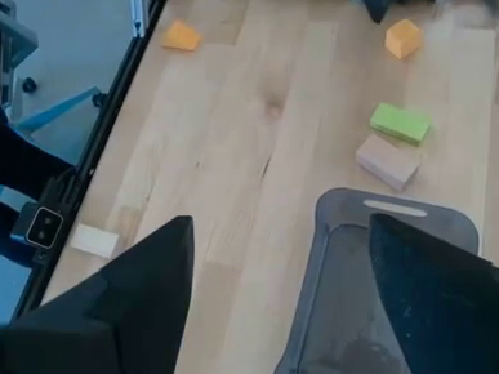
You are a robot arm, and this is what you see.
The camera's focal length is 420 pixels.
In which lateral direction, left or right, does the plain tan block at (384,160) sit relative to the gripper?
Right.
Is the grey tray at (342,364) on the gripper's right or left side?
Right.
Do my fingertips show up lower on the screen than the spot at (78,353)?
No.
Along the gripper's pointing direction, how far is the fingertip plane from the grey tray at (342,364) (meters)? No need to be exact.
0.22 m.
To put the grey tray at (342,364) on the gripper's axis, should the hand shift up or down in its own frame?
Down.
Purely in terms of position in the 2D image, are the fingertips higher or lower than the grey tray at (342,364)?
Higher.
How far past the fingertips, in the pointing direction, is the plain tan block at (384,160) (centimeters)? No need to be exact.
35 cm.
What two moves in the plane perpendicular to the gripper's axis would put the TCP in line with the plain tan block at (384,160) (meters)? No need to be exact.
0.15 m right / 0.10 m down.
